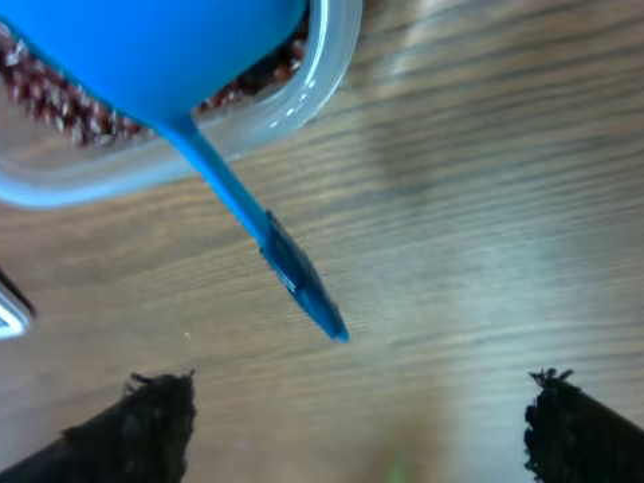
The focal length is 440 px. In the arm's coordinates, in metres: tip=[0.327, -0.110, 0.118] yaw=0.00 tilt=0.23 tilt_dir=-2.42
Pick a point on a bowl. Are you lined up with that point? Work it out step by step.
Bowl: pixel (11, 156)
Spot straight below the gripper: (417, 170)
Gap right in the image: about -0.144 m
Gap up in the image: about 0.020 m
Image right, in the arm's axes = (cos(yaw), sin(yaw)) = (cos(0.00), sin(0.00)) = (1.000, 0.000)
Image up, in the arm's axes = (-sin(yaw), cos(yaw)) = (0.000, 1.000)
Move = gap right * image right + gap up * image up = -0.144 * (1.000, 0.000) + 0.020 * (0.000, 1.000) = (-0.144, 0.020) m
Goal = tip + move = (0.327, -0.110) + (-0.144, 0.020) = (0.183, -0.090) m
Length of the move = sqrt((-0.144)^2 + 0.020^2) = 0.145 m
Lined up (within 0.02 m)? 0.145 >= 0.02, so no
